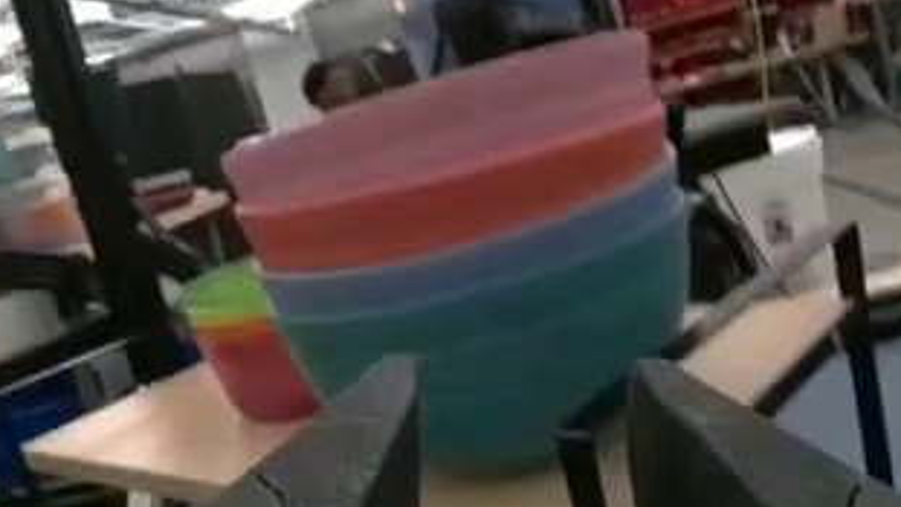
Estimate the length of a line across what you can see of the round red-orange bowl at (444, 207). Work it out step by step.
Real size ≈ 13.4 cm
Opposite edges: (255, 251), (664, 144)
Size in the image = √((664 - 255)² + (251 - 144)²) = 423 px
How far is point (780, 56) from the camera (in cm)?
446.0
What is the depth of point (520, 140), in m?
0.270
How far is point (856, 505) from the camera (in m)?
0.068
